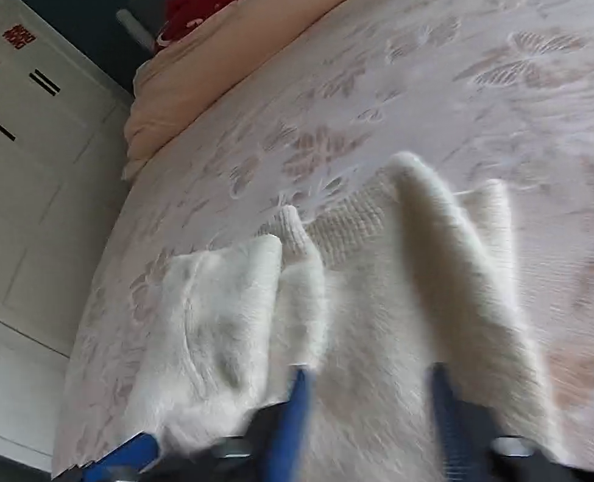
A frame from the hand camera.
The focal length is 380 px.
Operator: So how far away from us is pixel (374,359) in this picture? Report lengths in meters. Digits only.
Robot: 0.20
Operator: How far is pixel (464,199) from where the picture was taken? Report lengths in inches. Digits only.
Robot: 9
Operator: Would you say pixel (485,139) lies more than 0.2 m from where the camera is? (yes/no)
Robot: yes
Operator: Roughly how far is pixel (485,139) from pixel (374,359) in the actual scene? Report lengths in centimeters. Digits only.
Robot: 20
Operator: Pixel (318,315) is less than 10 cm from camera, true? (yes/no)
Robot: no
